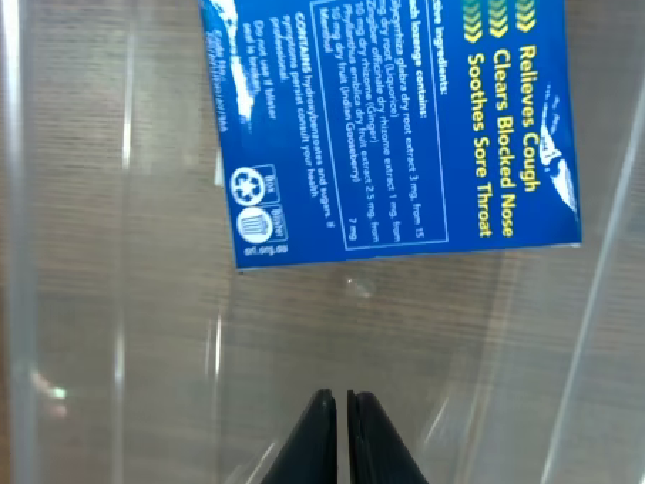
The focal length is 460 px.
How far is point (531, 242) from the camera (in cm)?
10.3
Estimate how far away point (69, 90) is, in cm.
18.8
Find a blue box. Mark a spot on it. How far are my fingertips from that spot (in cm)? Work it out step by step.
Where the fingertips would meet: at (352, 411), depth ≈ 9.5 cm
Blue box: at (393, 113), depth ≈ 10.1 cm
Ahead = object depth − fingertip depth = 10.1 − 9.5 = 0.6 cm
Right of the fingertips ≈ 0.9 cm
Down from the fingertips ≈ -6.3 cm
Straight-line distance = √(ahead² + right² + down²) = √(0.6² + 0.9² + (-6.3)²) = 6.4 cm
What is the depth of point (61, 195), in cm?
19.8
